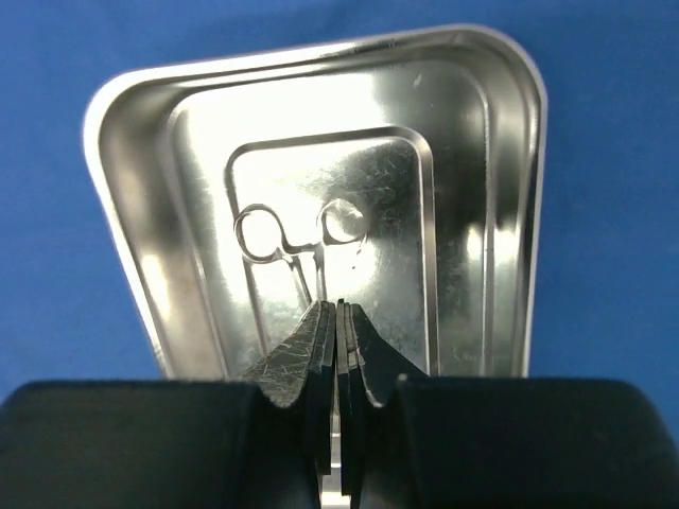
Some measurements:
Looking through the camera, the surface at (472, 325) is about 209 millimetres away.
When the surface at (168, 98) and the surface at (609, 479) are compared by camera distance, the farther is the surface at (168, 98).
The depth of the surface at (435, 325) is 212 millimetres.
Judging by eye, the surface at (648, 22) is 153 millimetres from the camera.
